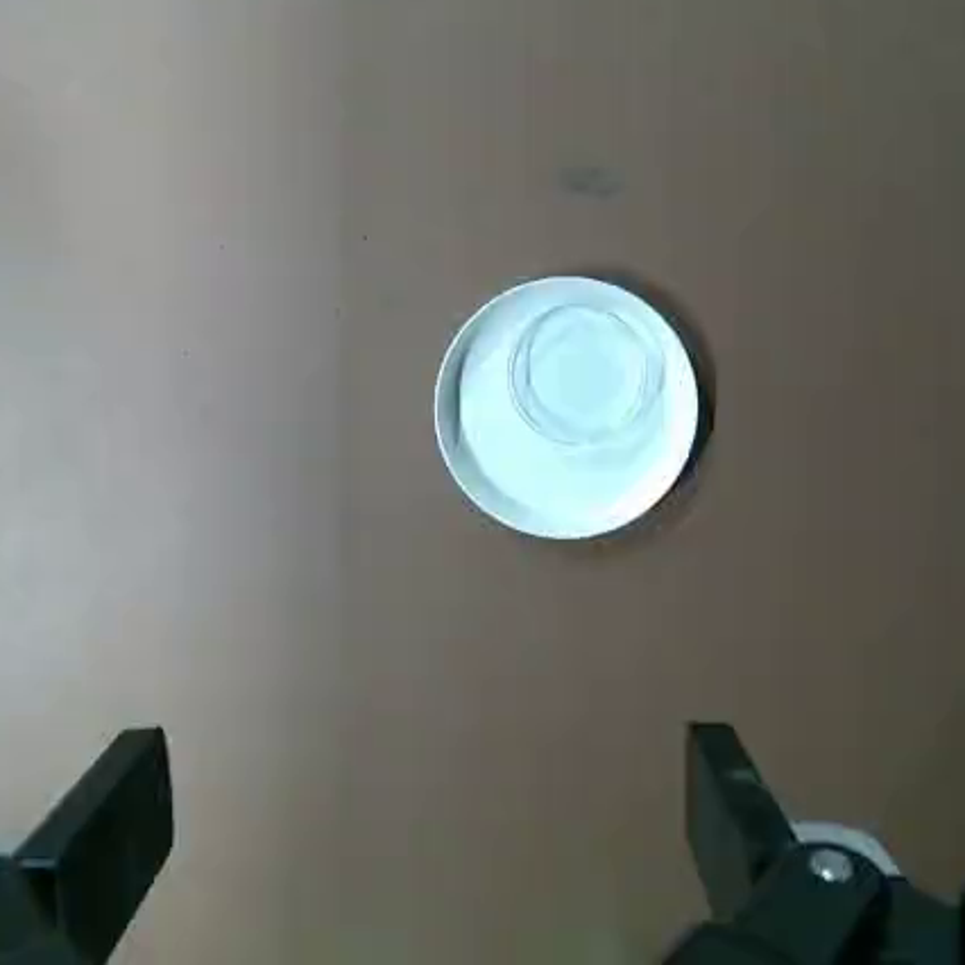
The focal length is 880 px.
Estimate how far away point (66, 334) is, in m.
0.64
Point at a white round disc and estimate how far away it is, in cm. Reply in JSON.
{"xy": [567, 381], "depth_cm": 62.8}
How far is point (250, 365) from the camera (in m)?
0.64
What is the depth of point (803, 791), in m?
0.66
